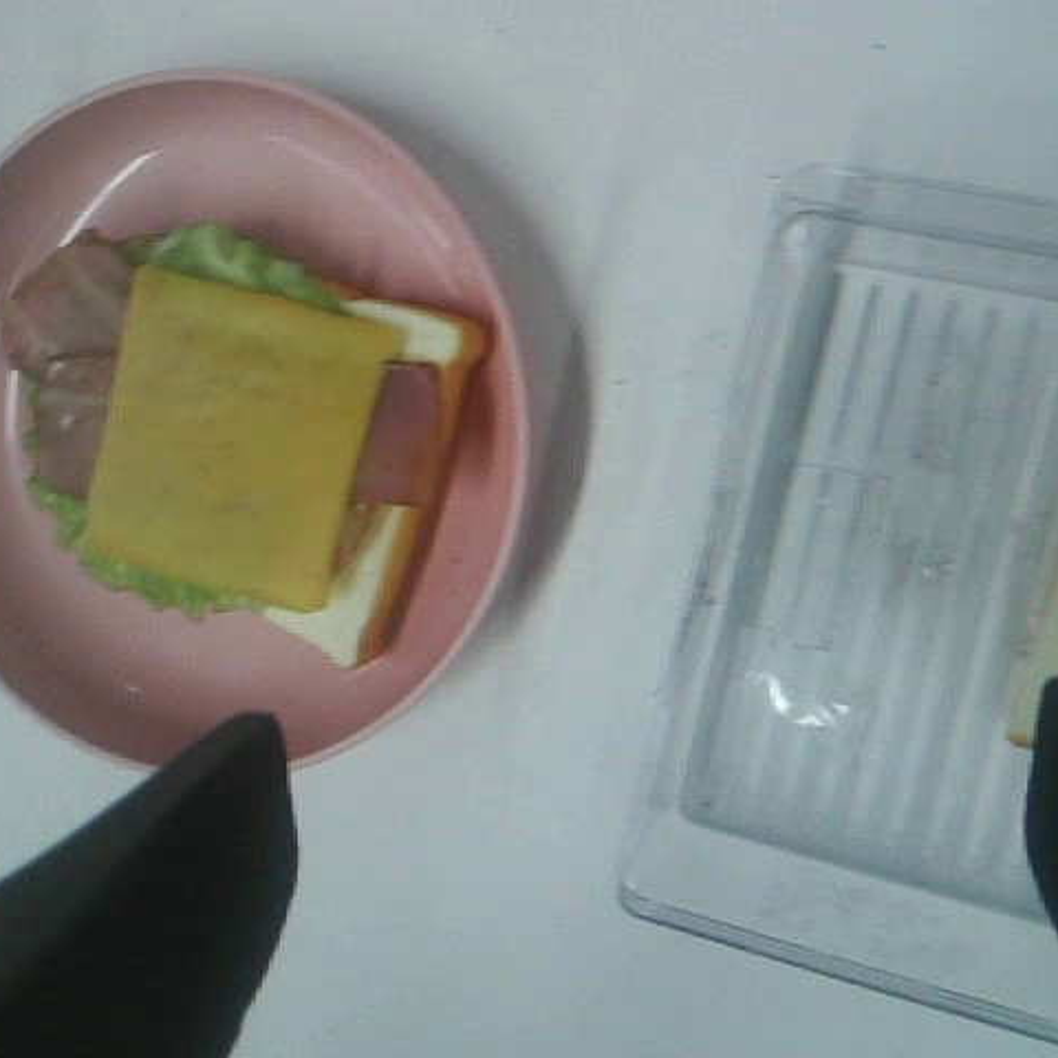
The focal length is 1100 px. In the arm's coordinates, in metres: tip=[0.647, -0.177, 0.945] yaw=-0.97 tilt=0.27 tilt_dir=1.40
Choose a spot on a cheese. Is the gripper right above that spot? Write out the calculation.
Cheese: at (245, 395)
Spot straight below the gripper: (761, 468)
Offset right in the picture ≈ -0.148 m
Offset up in the picture ≈ 0.020 m
Picture right, in the arm's axes = (cos(yaw), sin(yaw)) = (cos(-0.97), sin(-0.97)) = (0.565, -0.825)
Picture up, in the arm's axes = (-sin(yaw), cos(yaw)) = (0.825, 0.565)
Move = offset right * picture right + offset up * picture up = -0.148 * (0.565, -0.825) + 0.020 * (0.825, 0.565) = (-0.067, 0.133) m
Goal = tip + move = (0.647, -0.177) + (-0.067, 0.133) = (0.580, -0.044) m
Length of the move = sqrt((-0.067)^2 + 0.133^2) = 0.149 m
Lined up (within 0.02 m)? 0.149 >= 0.02, so no
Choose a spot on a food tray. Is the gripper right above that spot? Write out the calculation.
Food tray: at (940, 331)
Spot straight below the gripper: (761, 468)
Offset right in the picture ≈ 0.049 m
Offset up in the picture ≈ 0.041 m
Picture right, in the arm's axes = (cos(yaw), sin(yaw)) = (cos(-0.97), sin(-0.97)) = (0.565, -0.825)
Picture up, in the arm's axes = (-sin(yaw), cos(yaw)) = (0.825, 0.565)
Move = offset right * picture right + offset up * picture up = 0.049 * (0.565, -0.825) + 0.041 * (0.825, 0.565) = (0.062, -0.017) m
Goal = tip + move = (0.647, -0.177) + (0.062, -0.017) = (0.709, -0.194) m
Length of the move = sqrt(0.062^2 + (-0.017)^2) = 0.064 m
Lined up (within 0.02 m)? 0.064 >= 0.02, so no
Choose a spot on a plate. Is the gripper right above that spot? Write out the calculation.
Plate: at (157, 153)
Spot straight below the gripper: (761, 468)
Offset right in the picture ≈ -0.190 m
Offset up in the picture ≈ 0.091 m
Picture right, in the arm's axes = (cos(yaw), sin(yaw)) = (cos(-0.97), sin(-0.97)) = (0.565, -0.825)
Picture up, in the arm's axes = (-sin(yaw), cos(yaw)) = (0.825, 0.565)
Move = offset right * picture right + offset up * picture up = -0.190 * (0.565, -0.825) + 0.091 * (0.825, 0.565) = (-0.032, 0.208) m
Goal = tip + move = (0.647, -0.177) + (-0.032, 0.208) = (0.615, 0.031) m
Length of the move = sqrt((-0.032)^2 + 0.208^2) = 0.210 m
Lined up (within 0.02 m)? 0.210 >= 0.02, so no
